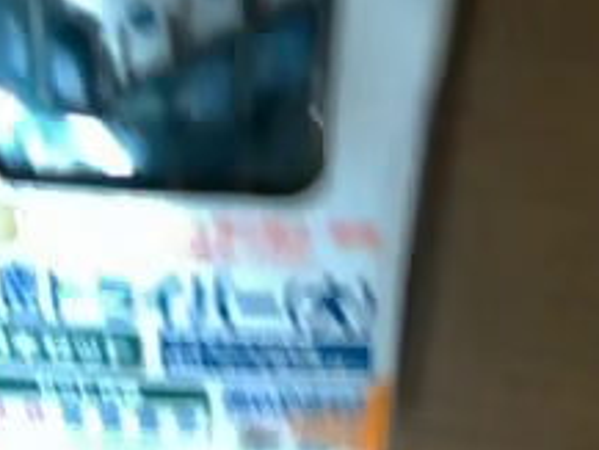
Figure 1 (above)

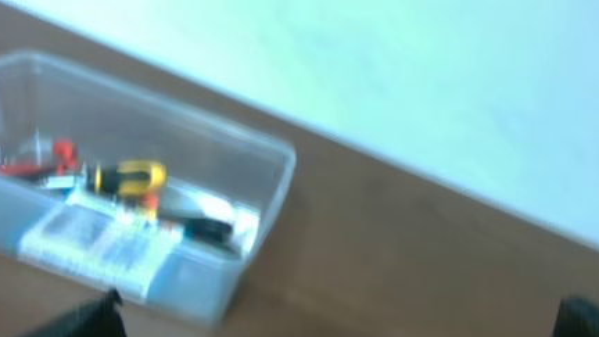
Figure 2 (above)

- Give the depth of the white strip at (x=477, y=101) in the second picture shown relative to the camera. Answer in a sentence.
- Relative to the camera, the white strip at (x=477, y=101) in the second picture shown sits at a depth of 63.7 cm.
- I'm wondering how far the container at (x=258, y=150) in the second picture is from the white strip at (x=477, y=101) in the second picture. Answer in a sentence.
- The container at (x=258, y=150) in the second picture lies at a distance from the white strip at (x=477, y=101) in the second picture of about 34.4 cm.
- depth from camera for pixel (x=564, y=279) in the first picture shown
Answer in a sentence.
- Seen from the camera, pixel (x=564, y=279) in the first picture shown lies at a depth of 16.2 cm.
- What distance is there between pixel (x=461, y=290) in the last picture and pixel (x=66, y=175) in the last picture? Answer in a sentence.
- The direct distance between pixel (x=461, y=290) in the last picture and pixel (x=66, y=175) in the last picture works out to 45.9 cm.
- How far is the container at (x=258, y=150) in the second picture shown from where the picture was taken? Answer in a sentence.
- The container at (x=258, y=150) in the second picture shown has a depth from the camera of 49.6 cm.
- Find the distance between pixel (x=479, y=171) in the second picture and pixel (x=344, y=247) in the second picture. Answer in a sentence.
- The real-world distance between pixel (x=479, y=171) in the second picture and pixel (x=344, y=247) in the second picture is approximately 28.8 cm.
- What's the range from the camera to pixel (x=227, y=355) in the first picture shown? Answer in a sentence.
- As far as I can tell, pixel (x=227, y=355) in the first picture shown is 14.3 cm from the camera.
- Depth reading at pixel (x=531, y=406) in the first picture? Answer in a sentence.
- Looking through the camera, pixel (x=531, y=406) in the first picture is about 17.8 cm away.
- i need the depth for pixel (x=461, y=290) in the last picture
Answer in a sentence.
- The camera depth at pixel (x=461, y=290) in the last picture is 53.3 cm.
